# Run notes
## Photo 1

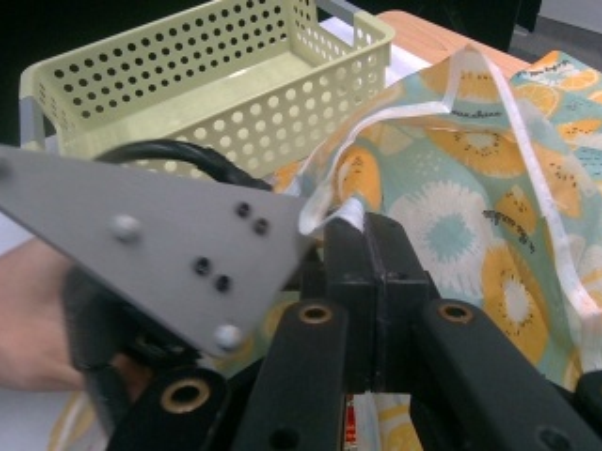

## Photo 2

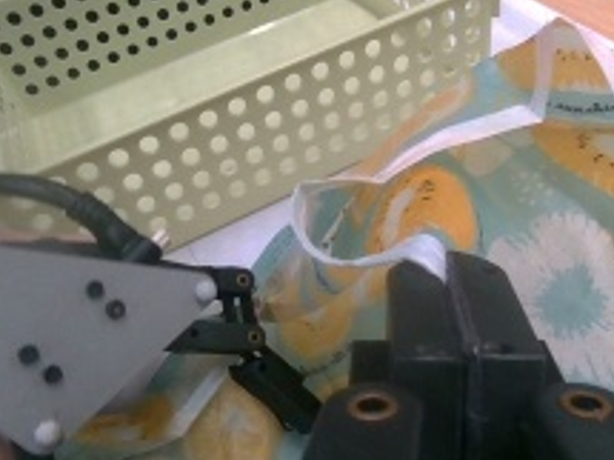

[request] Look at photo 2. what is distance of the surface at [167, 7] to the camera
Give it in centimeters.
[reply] approximately 47.1 cm
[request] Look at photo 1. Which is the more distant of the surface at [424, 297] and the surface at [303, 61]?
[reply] the surface at [303, 61]
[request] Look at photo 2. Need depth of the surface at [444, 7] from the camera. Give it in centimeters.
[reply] approximately 31.7 cm
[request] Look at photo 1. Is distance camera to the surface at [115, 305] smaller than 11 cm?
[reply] no
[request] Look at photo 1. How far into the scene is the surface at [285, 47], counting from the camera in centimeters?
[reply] approximately 49.7 cm
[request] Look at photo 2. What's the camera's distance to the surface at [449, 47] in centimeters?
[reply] approximately 34.0 cm
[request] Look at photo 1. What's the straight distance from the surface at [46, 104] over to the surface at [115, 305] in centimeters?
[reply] approximately 33.6 cm
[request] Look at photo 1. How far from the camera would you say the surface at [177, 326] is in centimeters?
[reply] approximately 11.8 cm
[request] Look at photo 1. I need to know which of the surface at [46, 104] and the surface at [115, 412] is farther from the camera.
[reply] the surface at [46, 104]
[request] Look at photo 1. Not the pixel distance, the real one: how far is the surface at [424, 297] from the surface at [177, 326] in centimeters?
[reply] approximately 7.2 cm
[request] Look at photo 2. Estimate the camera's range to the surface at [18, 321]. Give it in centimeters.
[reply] approximately 16.4 cm
